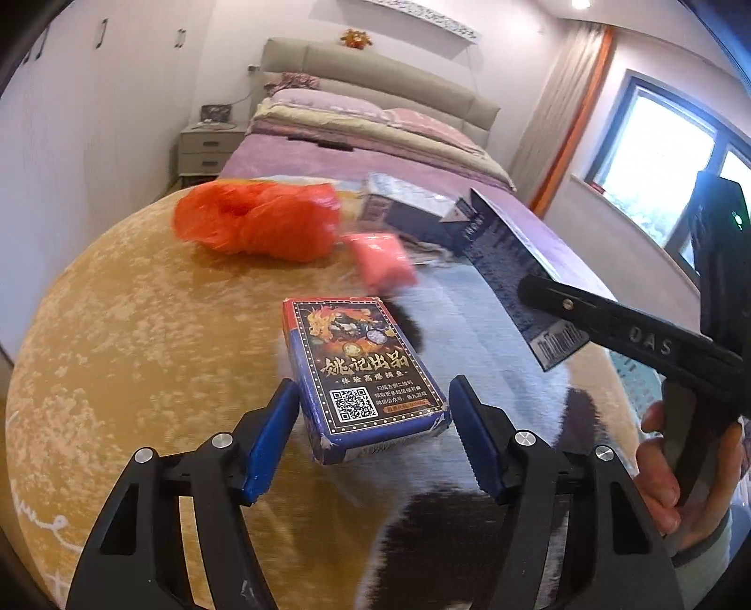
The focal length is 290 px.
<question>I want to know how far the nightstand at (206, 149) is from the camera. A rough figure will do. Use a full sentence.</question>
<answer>From the viewpoint of this photo, the nightstand at (206, 149) is 146 centimeters away.</answer>
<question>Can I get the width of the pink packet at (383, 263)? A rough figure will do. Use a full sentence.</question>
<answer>Width-wise, the pink packet at (383, 263) comes in at 4 centimeters.</answer>
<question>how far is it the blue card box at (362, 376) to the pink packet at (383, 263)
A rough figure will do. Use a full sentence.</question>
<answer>A string stretched from the blue card box at (362, 376) to the pink packet at (383, 263) would measure 11 centimeters.</answer>
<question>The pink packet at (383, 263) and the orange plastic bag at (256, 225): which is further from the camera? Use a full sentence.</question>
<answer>Comparing how far the pink packet at (383, 263) and the orange plastic bag at (256, 225) are from the camera, the farther is the pink packet.</answer>
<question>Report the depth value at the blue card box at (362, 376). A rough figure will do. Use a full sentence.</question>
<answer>In camera coordinates, the blue card box at (362, 376) has a depth of 12 centimeters.</answer>
